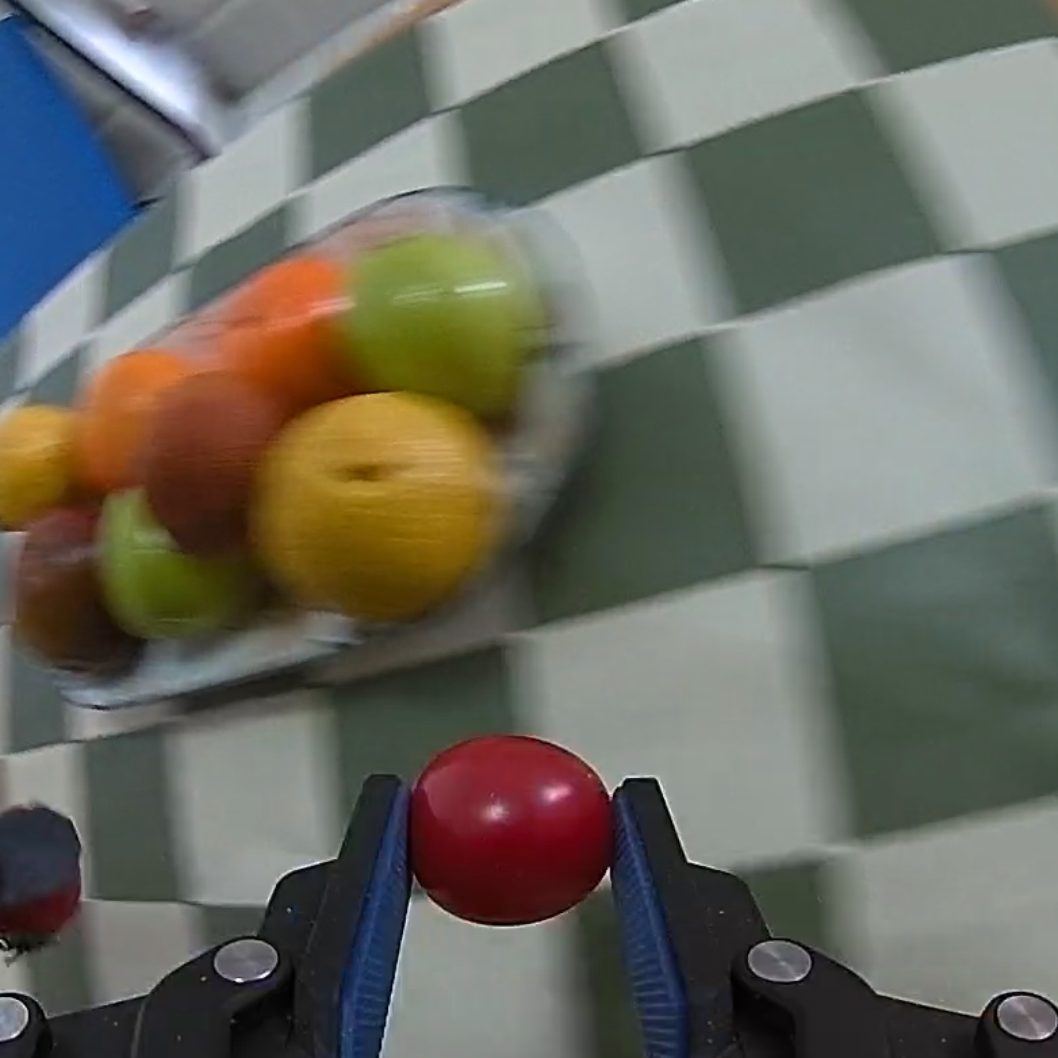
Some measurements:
Question: Jaw opening for the dark red apple near x=510, y=819? Use cm. Round it.
Answer: 3 cm

